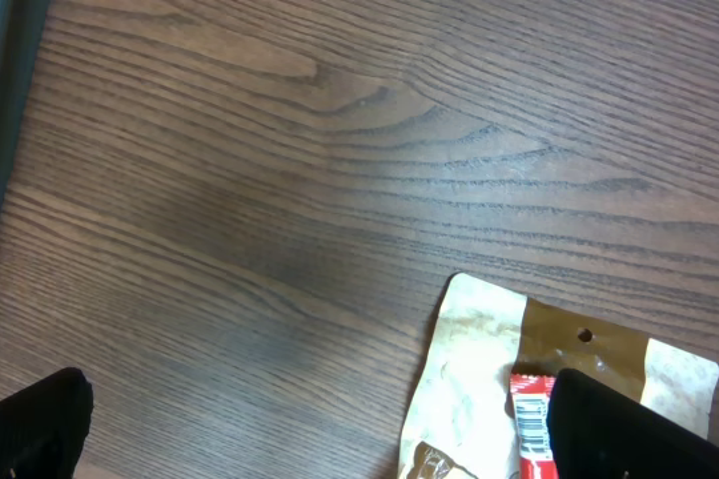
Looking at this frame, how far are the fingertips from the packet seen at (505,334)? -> Something like 0.188 m.
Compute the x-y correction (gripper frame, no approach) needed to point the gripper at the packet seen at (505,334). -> The gripper should go 0.110 m to the right and 0.085 m down.
